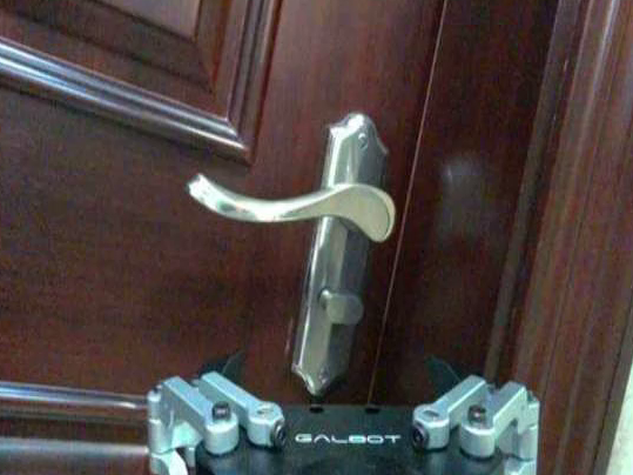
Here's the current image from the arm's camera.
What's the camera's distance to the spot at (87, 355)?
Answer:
0.240 m
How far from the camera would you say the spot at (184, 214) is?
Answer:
0.249 m
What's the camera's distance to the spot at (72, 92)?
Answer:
0.224 m
